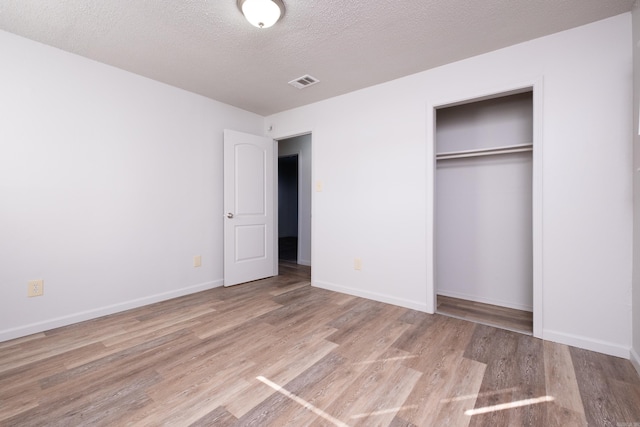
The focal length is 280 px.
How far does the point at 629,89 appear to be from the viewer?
6.07 ft

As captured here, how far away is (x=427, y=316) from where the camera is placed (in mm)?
2584

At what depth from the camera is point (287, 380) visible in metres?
1.62

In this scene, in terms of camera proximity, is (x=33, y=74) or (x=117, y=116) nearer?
(x=33, y=74)

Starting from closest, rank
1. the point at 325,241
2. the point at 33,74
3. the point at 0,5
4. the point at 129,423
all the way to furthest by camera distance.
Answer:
1. the point at 129,423
2. the point at 0,5
3. the point at 33,74
4. the point at 325,241

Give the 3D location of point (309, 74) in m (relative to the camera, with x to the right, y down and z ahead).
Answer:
(-0.11, -1.39, 2.78)

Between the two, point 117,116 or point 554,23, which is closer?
point 554,23

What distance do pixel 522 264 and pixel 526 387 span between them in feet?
4.98

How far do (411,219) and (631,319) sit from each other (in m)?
1.62

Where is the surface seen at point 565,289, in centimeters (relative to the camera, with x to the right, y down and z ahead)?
(182, 56, 205)

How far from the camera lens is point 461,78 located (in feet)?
8.23

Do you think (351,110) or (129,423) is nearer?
(129,423)

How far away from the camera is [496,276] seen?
9.44 ft

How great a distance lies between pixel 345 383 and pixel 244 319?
3.98 feet

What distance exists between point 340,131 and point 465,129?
4.50 feet

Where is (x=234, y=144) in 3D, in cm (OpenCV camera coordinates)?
(-109, -88, 354)

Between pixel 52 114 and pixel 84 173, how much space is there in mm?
514

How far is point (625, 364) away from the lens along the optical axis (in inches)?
69.2

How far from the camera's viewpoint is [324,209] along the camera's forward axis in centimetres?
348

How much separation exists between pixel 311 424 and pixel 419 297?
1.76 metres

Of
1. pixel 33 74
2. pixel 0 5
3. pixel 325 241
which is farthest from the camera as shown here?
pixel 325 241

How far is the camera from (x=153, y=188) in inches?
116

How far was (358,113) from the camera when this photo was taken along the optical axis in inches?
125
